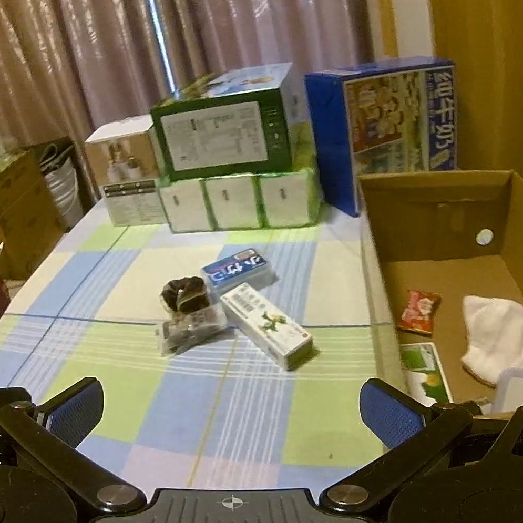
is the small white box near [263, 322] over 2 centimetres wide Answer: Yes
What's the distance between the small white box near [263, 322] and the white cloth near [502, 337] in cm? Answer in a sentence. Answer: It comes to 25.9 centimetres.
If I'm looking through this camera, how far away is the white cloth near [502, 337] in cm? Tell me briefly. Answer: Roughly 31.8 centimetres.
